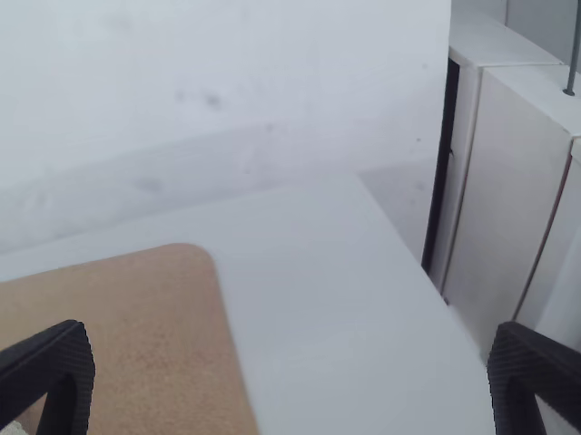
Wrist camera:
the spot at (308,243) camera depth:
48 cm
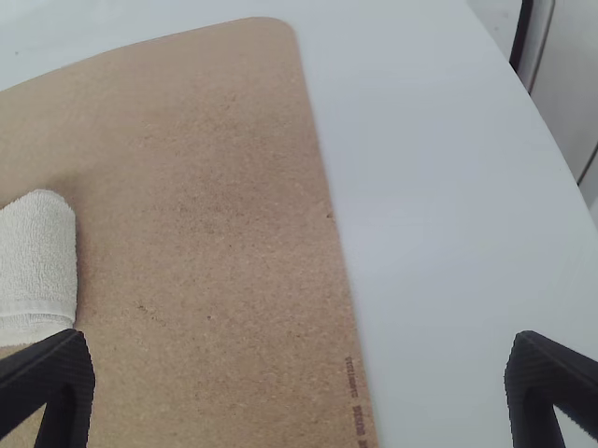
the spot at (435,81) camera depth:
38 cm
